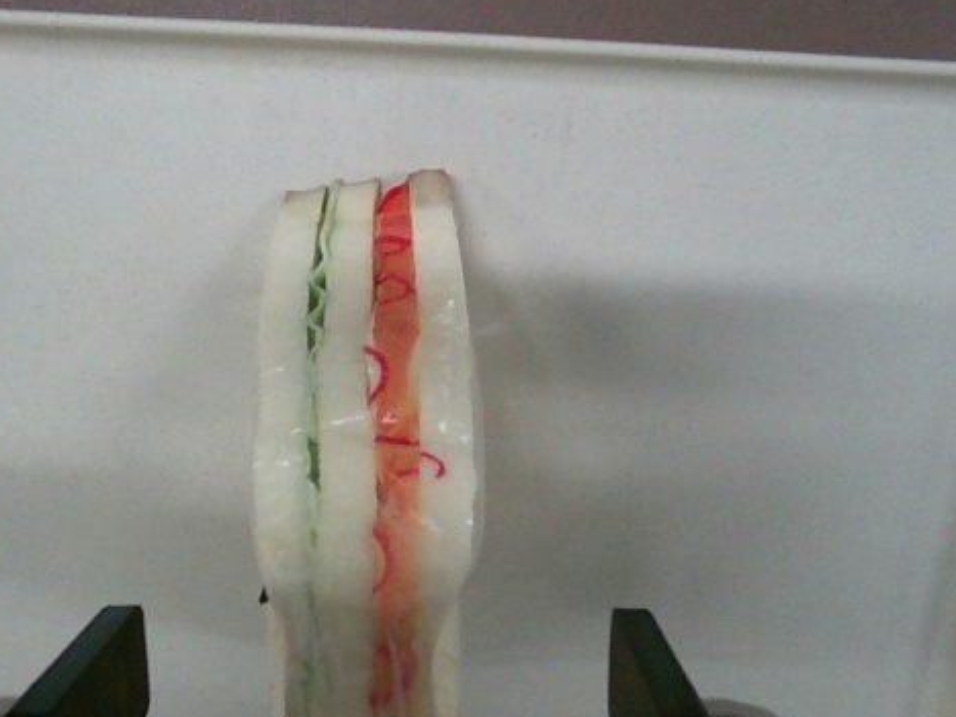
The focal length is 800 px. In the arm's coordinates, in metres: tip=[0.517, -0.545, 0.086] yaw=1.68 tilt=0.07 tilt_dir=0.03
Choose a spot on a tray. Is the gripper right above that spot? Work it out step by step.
Tray: at (776, 287)
Where the gripper would land: (384, 619)
Error right in the picture ≈ 0.109 m
Error up in the picture ≈ 0.056 m
Picture right, in the arm's axes = (cos(yaw), sin(yaw)) = (cos(1.68), sin(1.68)) = (-0.109, 0.994)
Picture up, in the arm's axes = (-sin(yaw), cos(yaw)) = (-0.994, -0.109)
Move = error right × picture right + error up × picture up = 0.109 × (-0.109, 0.994) + 0.056 × (-0.994, -0.109) = (-0.068, 0.102) m
Target = tip + move = (0.517, -0.545) + (-0.068, 0.102) = (0.449, -0.443) m
Length of the move = √((-0.068)² + 0.102²) = 0.123 m
Lined up (within 0.02 m)? 0.123 ≥ 0.02, so no
